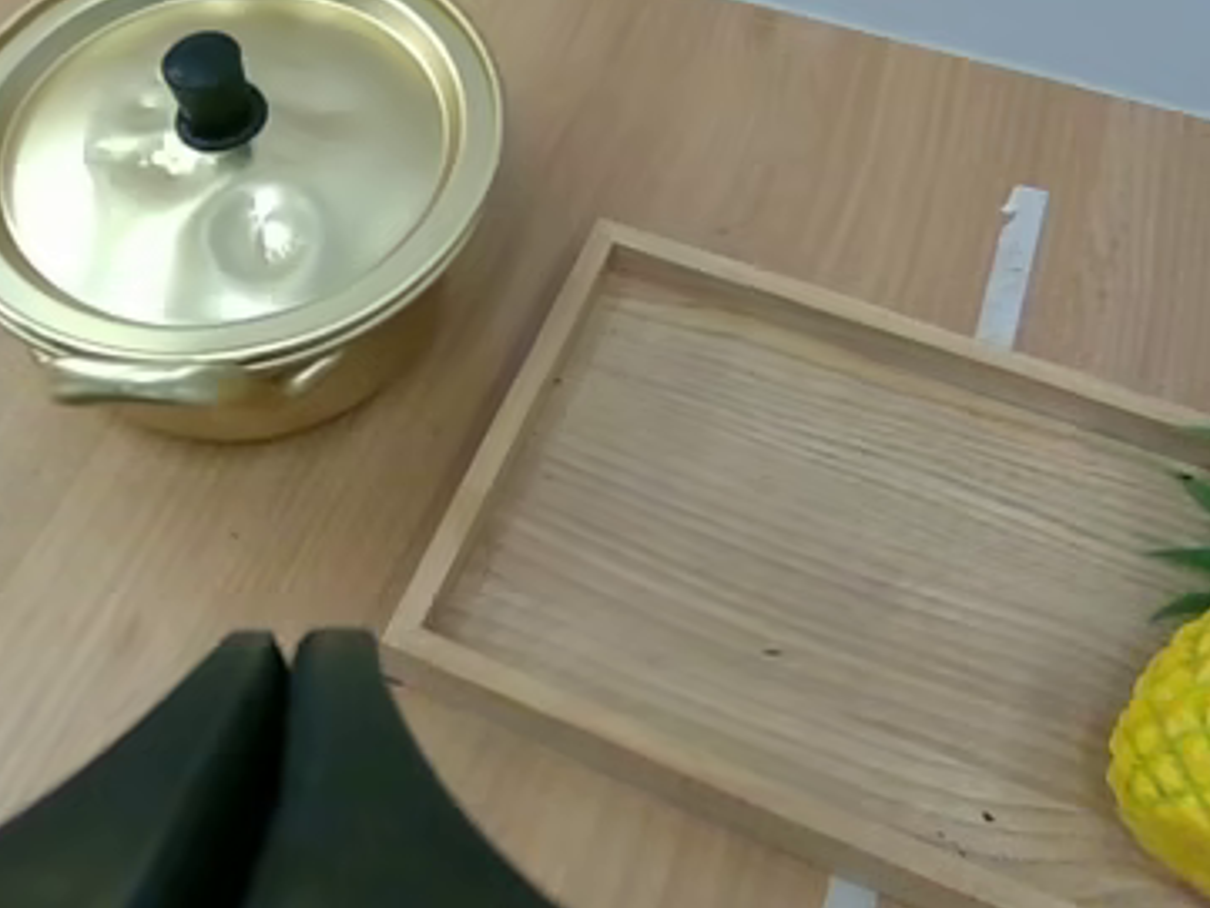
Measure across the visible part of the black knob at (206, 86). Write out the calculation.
True span ≈ 3.3 cm
Opposite edges: (182, 38), (236, 146)
Apparent span = √((236 - 182)² + (146 - 38)²) = 121 px
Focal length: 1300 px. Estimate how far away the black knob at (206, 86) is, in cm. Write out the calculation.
Distance = focal length · true span / apparent span = 1300 · 3.3 / 121 = 35.5 cm
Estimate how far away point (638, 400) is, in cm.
39.9
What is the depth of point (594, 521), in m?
0.377
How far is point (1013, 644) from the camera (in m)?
0.349
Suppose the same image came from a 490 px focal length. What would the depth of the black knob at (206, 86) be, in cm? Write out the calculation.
Distance = focal length · true span / apparent span = 490 · 3.3 / 121 = 13.4 cm
